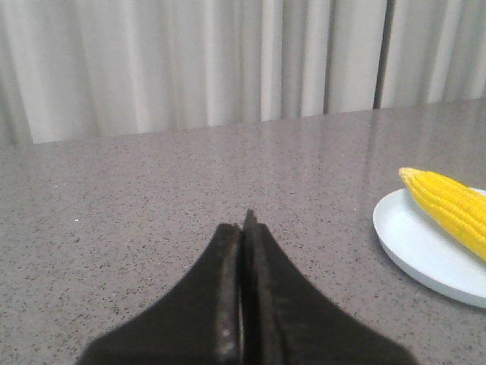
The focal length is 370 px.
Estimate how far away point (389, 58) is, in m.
0.758
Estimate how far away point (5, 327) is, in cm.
29.9
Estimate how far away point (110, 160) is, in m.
0.591
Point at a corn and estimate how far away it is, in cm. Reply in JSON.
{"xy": [452, 204], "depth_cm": 36.1}
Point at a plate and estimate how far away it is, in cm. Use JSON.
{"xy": [414, 241], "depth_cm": 37.4}
